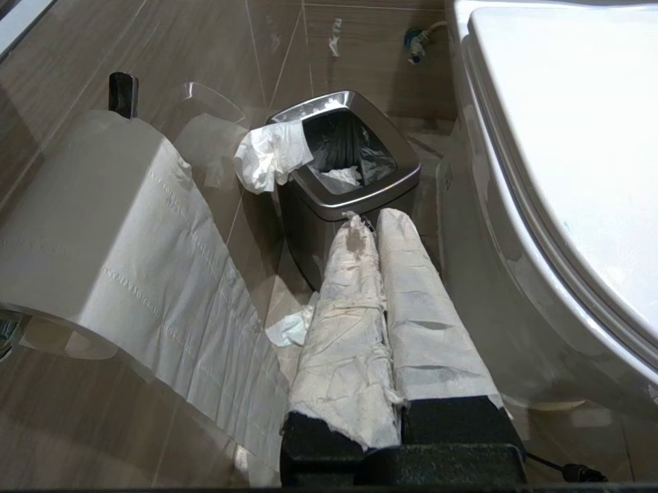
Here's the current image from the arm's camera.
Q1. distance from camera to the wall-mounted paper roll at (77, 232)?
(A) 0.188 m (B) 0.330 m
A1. A

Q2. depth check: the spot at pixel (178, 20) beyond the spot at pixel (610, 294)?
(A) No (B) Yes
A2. B

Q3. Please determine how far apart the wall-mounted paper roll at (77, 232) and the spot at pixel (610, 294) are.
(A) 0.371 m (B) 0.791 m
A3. A

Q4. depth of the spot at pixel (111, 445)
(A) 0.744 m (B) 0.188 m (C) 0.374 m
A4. C

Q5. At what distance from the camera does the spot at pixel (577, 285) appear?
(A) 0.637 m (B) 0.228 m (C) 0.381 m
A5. C

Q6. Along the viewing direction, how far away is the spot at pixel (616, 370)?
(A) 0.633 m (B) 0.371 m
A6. B

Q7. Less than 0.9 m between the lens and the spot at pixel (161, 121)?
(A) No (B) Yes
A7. B

